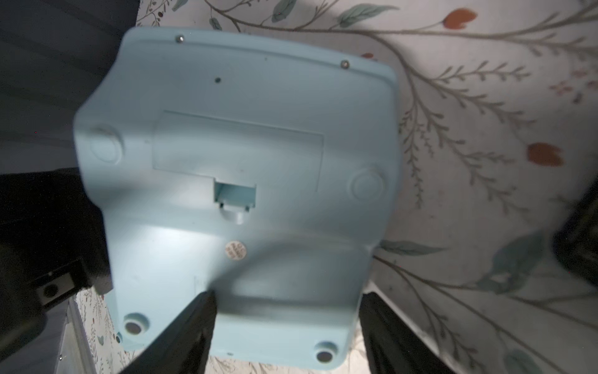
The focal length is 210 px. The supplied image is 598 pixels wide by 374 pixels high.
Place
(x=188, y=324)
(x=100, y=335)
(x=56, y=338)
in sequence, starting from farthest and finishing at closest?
(x=56, y=338) → (x=100, y=335) → (x=188, y=324)

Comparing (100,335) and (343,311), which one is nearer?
(343,311)

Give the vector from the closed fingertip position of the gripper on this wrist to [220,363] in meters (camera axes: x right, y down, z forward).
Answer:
(-0.054, 0.080, 0.068)

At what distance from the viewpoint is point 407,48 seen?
97 millimetres

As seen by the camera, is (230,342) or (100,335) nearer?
(230,342)

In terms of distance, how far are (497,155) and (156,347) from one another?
0.436 ft

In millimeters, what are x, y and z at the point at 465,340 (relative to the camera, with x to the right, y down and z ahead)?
(70, 59, 83)

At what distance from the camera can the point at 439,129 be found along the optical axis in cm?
9.0

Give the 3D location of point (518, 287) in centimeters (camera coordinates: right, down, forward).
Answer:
(8.3, 3.5, 7.6)

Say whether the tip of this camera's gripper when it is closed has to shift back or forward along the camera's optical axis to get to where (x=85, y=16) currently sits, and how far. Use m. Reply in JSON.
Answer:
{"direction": "forward", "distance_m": 0.174}

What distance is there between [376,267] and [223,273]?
0.072 metres

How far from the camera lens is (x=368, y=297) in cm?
8.7

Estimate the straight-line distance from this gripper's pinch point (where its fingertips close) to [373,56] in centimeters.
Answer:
11.8

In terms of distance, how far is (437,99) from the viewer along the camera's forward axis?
91 millimetres

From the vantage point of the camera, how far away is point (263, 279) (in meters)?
0.084

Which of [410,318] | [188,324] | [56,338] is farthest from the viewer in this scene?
[56,338]

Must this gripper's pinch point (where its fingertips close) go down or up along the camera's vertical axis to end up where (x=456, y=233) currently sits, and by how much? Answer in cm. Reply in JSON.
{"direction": "up", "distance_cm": 3.1}

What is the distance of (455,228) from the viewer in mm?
86

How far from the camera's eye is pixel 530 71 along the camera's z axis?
7.5 centimetres

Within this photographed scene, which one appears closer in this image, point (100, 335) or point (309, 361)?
point (309, 361)

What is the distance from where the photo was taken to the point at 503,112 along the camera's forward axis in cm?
7.9

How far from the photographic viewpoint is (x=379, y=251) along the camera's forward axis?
0.102m

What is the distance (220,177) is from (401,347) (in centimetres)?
7.6

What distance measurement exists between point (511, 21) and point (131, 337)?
0.198m

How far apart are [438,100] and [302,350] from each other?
0.120 meters

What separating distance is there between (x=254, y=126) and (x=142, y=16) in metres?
0.311

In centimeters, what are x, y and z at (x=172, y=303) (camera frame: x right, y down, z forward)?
(-5.0, 4.8, 8.9)
